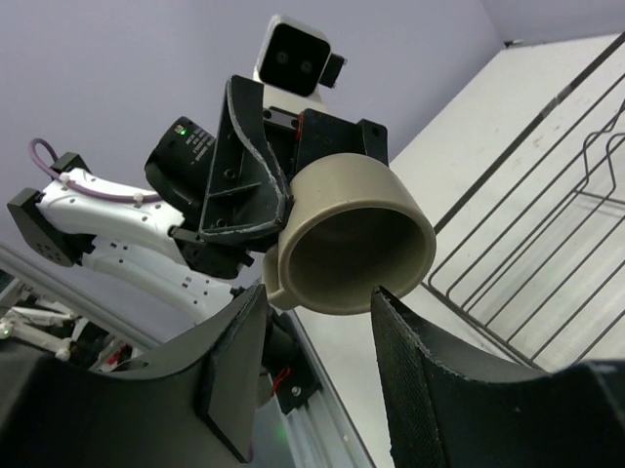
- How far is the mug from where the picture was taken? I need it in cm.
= 19.7
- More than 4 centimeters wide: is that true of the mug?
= yes
